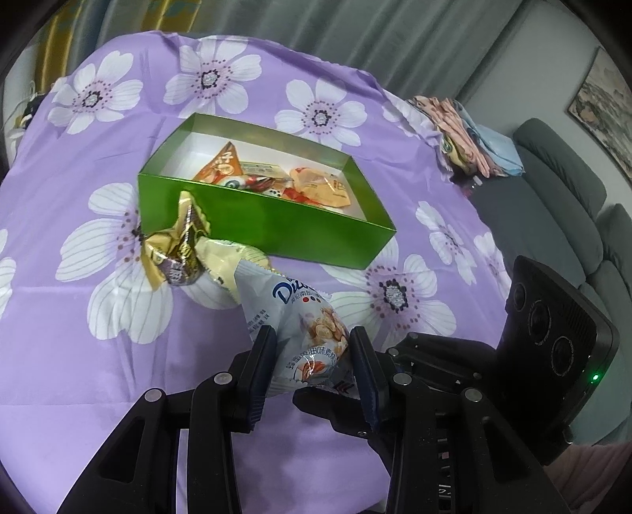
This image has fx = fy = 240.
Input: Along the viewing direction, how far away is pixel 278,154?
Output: 0.353 m
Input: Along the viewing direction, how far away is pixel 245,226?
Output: 0.219 m
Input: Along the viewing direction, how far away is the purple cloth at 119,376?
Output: 0.127 m
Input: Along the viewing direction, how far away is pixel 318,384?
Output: 0.103 m
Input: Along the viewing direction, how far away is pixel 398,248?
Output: 0.378 m
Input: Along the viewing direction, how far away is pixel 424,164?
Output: 0.660 m
